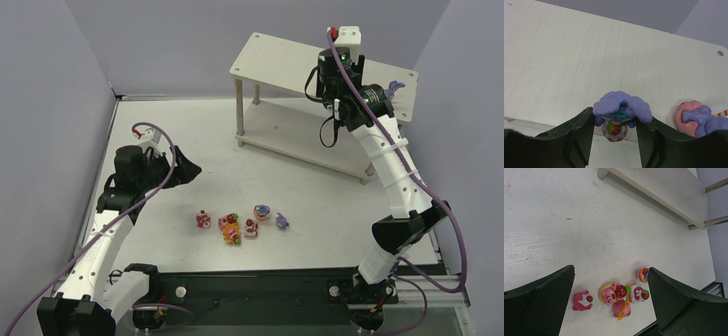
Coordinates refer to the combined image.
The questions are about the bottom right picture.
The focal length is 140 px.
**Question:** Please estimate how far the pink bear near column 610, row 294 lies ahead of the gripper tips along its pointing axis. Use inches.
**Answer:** ~2.0 in

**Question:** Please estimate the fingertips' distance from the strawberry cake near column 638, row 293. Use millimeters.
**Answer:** ~235 mm

